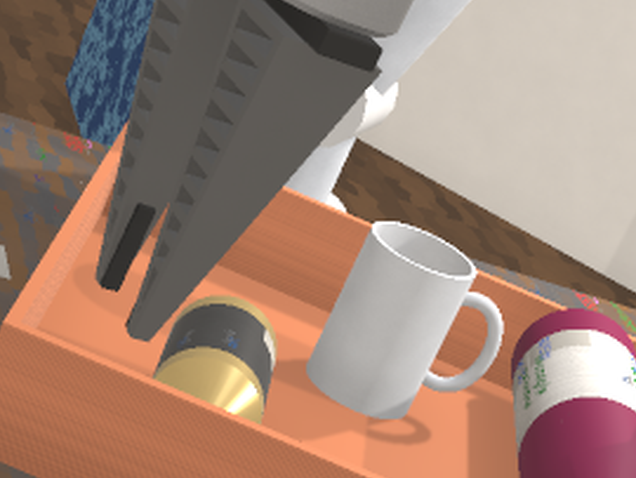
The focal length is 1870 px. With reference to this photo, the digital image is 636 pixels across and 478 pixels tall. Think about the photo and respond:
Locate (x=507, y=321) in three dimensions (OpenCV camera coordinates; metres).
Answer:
(0.136, 0.059, 1.348)

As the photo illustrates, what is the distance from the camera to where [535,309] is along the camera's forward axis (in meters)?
1.344

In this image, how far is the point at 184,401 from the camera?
3.137 ft

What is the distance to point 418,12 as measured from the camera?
54.40 inches

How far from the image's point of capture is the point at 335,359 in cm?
121.6

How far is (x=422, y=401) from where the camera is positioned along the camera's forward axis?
1.278m

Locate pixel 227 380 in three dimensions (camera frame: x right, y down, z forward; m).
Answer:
(-0.050, 0.078, 1.028)

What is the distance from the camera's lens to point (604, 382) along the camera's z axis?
119.4cm

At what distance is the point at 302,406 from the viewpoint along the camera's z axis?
1.189m

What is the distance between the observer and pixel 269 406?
46.01 inches

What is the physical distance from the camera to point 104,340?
3.790 ft

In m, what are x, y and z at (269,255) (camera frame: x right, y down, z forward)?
(-0.035, 0.012, 1.344)
